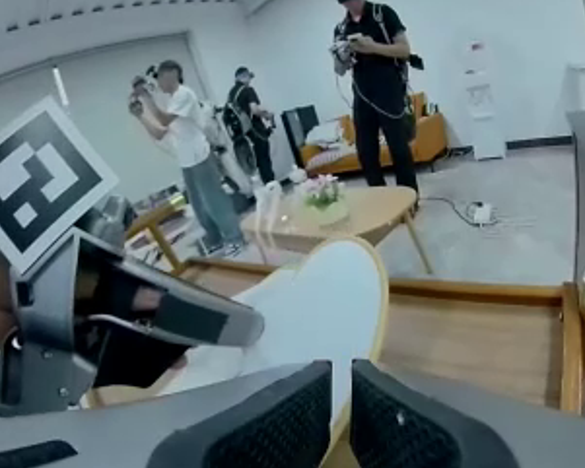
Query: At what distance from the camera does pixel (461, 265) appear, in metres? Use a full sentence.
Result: Relative to the camera, pixel (461, 265) sits at a depth of 1.28 m.
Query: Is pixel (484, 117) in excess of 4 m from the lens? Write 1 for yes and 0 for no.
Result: 0
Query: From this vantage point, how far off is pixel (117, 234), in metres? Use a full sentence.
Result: The distance between the lens and pixel (117, 234) is 0.17 m.
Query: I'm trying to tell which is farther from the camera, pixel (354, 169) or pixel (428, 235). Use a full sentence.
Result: Between pixel (354, 169) and pixel (428, 235), the more distant from the lens is pixel (354, 169).
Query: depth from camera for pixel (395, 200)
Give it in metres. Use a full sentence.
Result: From where the picture was taken, pixel (395, 200) is about 1.12 m away.
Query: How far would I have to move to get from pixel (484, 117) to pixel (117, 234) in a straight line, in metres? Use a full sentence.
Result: In the real scene, pixel (484, 117) and pixel (117, 234) are separated by 2.98 m, point to point.
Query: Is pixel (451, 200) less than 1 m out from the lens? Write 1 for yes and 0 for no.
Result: 0
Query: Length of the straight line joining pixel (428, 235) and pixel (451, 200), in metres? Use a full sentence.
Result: The straight-line distance between pixel (428, 235) and pixel (451, 200) is 0.51 m.
